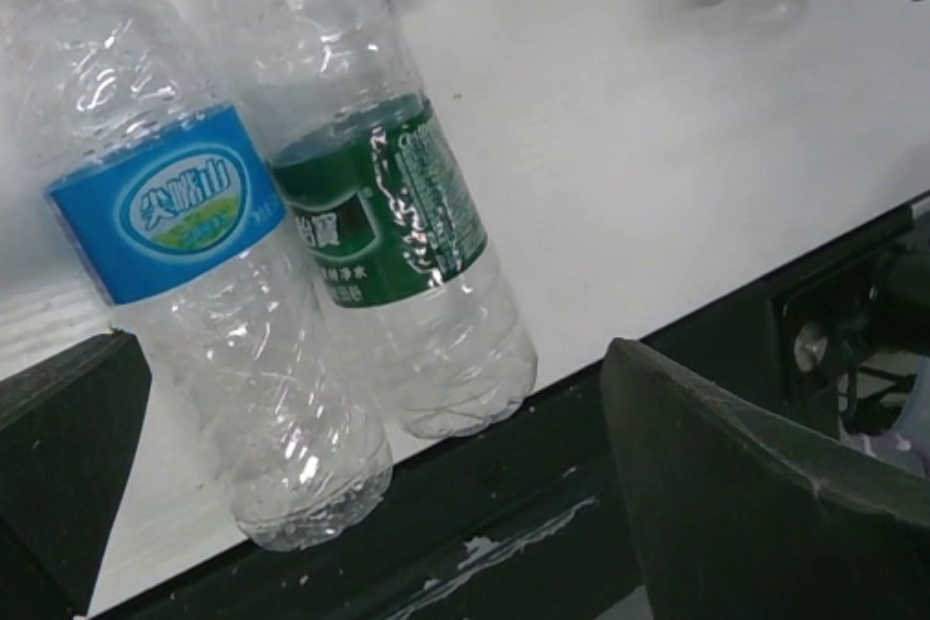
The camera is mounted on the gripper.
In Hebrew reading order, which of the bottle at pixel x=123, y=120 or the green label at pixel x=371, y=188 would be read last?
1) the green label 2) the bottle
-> 2
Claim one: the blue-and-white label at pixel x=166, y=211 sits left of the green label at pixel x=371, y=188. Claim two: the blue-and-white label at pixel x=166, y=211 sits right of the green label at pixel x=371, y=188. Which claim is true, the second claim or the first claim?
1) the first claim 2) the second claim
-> 1
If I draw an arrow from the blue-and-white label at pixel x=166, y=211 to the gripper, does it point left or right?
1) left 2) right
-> 2
